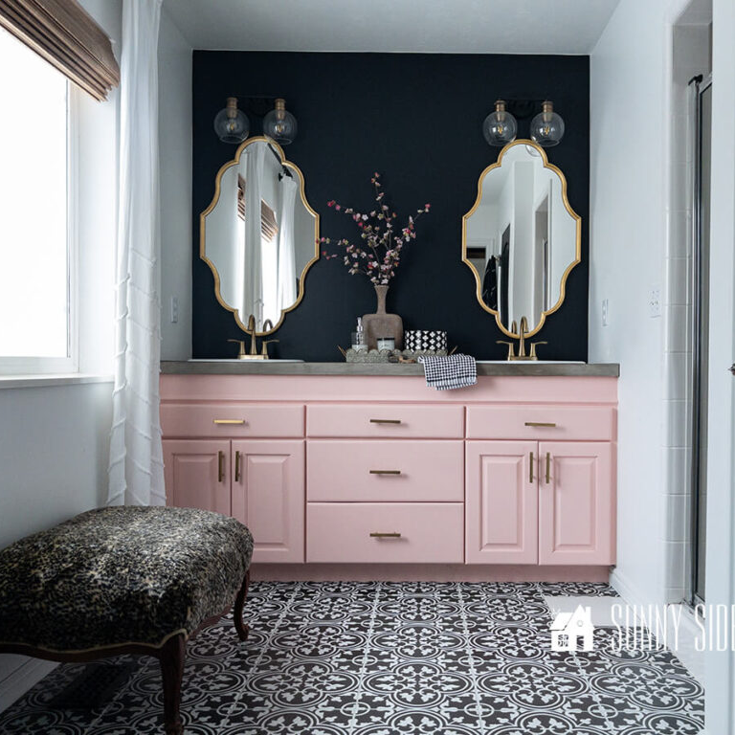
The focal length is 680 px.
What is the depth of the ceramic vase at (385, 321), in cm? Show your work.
Edge pixels: (375, 285), (376, 349)
Physical size ≈ 32.0 cm
Size in the image = √((376 - 375)² + (349 - 285)²) = 64 px
Depth = focal length · physical size / size in the image = 680 · 32.0 / 64 = 340.0 cm
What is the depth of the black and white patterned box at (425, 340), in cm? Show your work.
Edge pixels: (404, 341), (447, 341)
Physical size ≈ 21.9 cm
Size in the image = 447 - 404 = 43 px
Depth = focal length · physical size / size in the image = 680 · 21.9 / 43 = 346.3 cm
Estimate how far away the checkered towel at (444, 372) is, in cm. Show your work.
Edge pixels: (424, 374), (476, 370)
Physical size ≈ 22.0 cm
Size in the image = √((476 - 424)² + (374 - 370)²) = 52 px
Depth = focal length · physical size / size in the image = 680 · 22.0 / 52 = 287.7 cm
